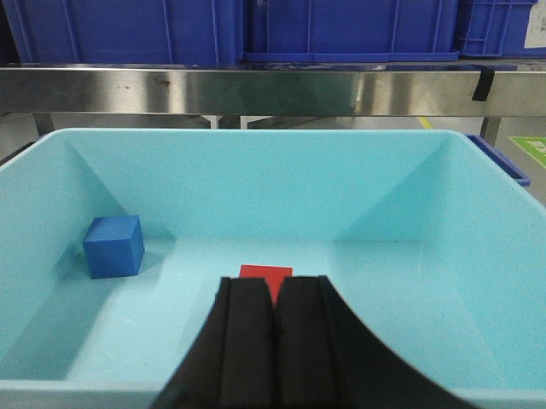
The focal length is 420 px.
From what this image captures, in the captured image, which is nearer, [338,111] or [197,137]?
[197,137]

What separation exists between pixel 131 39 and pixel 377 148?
0.42 metres

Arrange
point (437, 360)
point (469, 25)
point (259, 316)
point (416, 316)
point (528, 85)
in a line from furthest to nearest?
point (469, 25) → point (528, 85) → point (416, 316) → point (437, 360) → point (259, 316)

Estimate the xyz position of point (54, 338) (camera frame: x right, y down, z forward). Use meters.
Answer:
(-0.142, 0.097, 0.274)

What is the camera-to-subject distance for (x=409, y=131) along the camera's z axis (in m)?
0.34

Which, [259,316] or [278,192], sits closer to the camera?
[259,316]

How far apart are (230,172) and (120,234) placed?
0.10m

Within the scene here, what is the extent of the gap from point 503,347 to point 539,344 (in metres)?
0.04

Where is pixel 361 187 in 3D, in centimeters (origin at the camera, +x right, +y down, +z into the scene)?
(7.4, -0.2, 35.3)

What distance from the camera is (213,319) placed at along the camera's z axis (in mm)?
91

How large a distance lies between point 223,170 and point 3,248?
0.530ft

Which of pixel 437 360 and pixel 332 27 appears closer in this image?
pixel 437 360

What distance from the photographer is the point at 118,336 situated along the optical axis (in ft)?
0.91

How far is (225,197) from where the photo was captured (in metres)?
0.36

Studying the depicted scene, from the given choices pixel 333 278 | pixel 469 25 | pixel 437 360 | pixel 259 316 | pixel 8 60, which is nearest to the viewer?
pixel 259 316

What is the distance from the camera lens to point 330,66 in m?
0.57

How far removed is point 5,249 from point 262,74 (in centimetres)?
36.4

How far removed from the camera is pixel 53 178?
1.057 feet

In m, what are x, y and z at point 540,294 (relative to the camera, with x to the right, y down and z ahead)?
(0.138, 0.054, 0.220)

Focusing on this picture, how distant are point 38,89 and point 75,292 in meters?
0.36

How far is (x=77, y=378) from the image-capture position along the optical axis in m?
0.25

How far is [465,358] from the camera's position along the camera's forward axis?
262 mm

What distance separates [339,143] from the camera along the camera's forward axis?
338 millimetres
